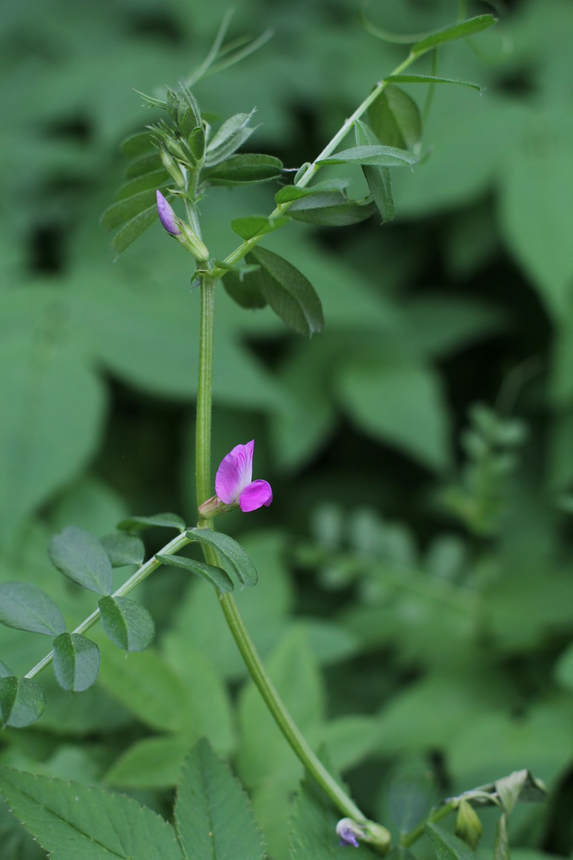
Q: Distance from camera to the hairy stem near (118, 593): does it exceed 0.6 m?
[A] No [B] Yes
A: A
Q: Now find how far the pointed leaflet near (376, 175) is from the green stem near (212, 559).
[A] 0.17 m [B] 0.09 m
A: B
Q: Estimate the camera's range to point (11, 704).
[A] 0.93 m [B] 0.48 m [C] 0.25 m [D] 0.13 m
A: C
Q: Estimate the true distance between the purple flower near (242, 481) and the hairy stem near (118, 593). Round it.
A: 0.04 m
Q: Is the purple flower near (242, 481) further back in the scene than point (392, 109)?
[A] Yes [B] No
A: B
